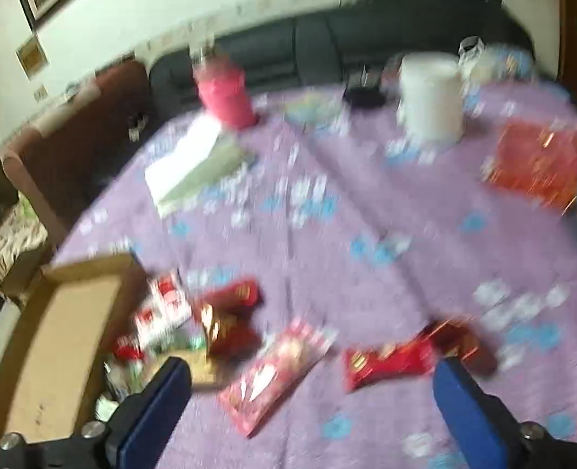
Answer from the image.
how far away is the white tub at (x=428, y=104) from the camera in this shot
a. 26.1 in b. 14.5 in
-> b
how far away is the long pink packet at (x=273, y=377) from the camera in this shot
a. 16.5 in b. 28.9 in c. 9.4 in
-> c
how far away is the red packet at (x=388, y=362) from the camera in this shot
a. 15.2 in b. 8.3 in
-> b
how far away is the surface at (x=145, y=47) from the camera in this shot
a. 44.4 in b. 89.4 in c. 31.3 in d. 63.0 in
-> d
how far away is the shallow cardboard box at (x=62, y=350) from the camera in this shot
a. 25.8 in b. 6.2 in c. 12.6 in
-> c
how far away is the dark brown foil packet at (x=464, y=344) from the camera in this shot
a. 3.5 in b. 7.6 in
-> b
